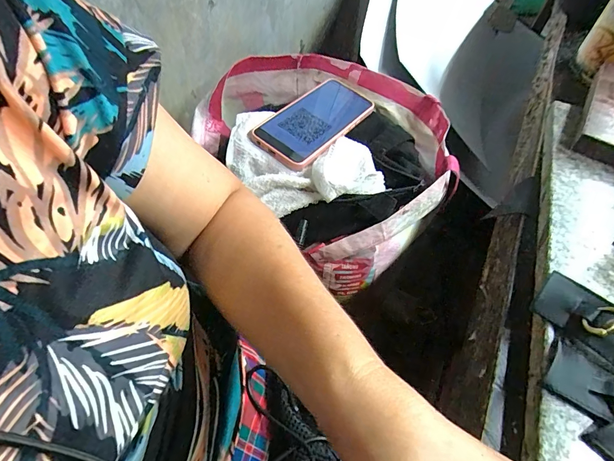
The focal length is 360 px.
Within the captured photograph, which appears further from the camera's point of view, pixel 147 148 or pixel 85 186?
pixel 147 148

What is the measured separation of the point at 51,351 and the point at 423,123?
476 mm

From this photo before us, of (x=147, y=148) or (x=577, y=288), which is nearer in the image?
(x=147, y=148)

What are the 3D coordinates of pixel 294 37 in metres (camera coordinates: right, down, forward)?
(-0.027, -0.411, 0.770)

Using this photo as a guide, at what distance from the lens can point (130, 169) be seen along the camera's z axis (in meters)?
0.21

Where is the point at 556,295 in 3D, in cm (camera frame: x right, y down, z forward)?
(17.9, 4.6, 25.9)

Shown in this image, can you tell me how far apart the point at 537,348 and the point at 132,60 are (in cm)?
31.6

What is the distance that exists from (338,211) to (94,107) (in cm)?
25.7

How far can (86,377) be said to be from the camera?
17.9cm

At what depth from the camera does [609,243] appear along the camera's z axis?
0.30 metres

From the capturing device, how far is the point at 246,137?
1.390 feet

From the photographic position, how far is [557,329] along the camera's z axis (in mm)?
249

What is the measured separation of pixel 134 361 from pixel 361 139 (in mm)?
338

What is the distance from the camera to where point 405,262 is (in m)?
0.78

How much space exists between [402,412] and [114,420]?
15.4 centimetres

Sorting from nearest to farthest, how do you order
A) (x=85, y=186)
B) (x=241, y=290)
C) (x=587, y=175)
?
(x=85, y=186) < (x=241, y=290) < (x=587, y=175)

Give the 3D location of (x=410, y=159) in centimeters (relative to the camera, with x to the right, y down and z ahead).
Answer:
(12.5, -8.6, 43.7)

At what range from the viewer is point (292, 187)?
0.40 m

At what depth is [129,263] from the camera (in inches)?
7.98

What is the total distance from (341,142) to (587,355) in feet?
1.02

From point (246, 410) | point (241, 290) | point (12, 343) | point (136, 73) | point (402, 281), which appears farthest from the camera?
point (402, 281)

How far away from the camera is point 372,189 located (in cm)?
41.3

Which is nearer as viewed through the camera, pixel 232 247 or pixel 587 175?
pixel 232 247
